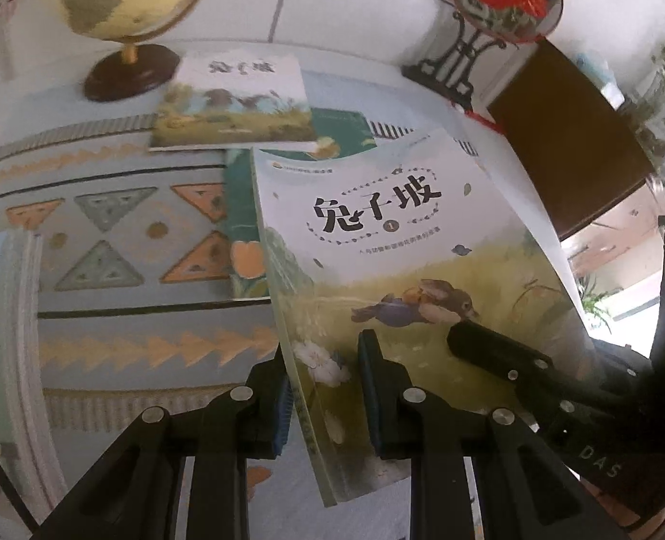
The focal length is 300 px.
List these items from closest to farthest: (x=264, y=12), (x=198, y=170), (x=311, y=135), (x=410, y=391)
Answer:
1. (x=410, y=391)
2. (x=198, y=170)
3. (x=311, y=135)
4. (x=264, y=12)

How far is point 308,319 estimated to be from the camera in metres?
0.129

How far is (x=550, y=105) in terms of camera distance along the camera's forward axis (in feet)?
1.341

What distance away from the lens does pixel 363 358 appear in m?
0.107

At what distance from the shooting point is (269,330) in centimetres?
20.8

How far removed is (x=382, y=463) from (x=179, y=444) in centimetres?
7.8

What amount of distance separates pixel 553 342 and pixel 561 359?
0.011 metres

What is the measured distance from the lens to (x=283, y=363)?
0.332 feet

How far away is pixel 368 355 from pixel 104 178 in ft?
0.878

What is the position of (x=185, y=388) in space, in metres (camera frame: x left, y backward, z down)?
(0.100, -0.172, 0.081)

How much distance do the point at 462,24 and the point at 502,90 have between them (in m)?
0.255

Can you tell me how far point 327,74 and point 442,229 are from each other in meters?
0.326

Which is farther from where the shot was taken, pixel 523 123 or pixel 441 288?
pixel 523 123

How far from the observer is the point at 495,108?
54.0 centimetres

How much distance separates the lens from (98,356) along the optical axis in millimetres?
155

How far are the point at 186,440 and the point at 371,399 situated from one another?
56 mm

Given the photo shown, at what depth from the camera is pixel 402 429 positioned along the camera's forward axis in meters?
0.072

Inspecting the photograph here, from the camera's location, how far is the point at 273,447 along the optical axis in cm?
6.7

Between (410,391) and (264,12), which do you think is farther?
(264,12)

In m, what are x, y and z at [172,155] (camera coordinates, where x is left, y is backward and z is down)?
(0.151, -0.234, -0.107)

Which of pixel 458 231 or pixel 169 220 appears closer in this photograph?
pixel 458 231

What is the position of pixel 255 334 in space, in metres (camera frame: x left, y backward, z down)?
(0.055, -0.203, 0.046)

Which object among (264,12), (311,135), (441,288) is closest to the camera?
(441,288)
